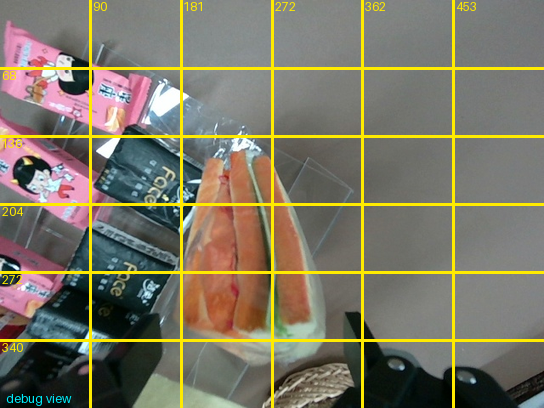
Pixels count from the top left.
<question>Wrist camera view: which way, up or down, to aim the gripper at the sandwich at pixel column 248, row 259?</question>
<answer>up</answer>
